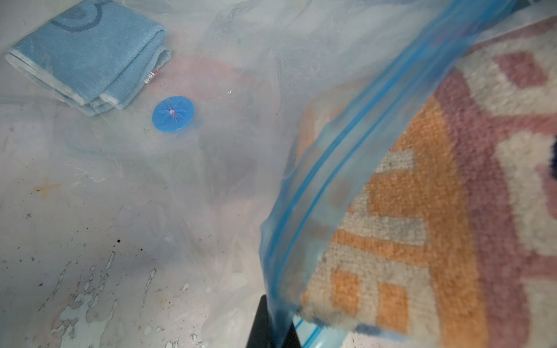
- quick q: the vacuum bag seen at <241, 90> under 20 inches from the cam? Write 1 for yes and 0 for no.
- 1
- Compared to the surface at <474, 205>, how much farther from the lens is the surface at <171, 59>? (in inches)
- 8.5 inches.
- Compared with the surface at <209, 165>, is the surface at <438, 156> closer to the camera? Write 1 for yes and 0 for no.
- 1
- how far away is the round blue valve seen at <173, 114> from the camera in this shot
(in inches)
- 10.1 inches from the camera.
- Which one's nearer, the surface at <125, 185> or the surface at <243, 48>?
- The surface at <125, 185> is closest.
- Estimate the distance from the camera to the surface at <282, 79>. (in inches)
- That's 12.0 inches.
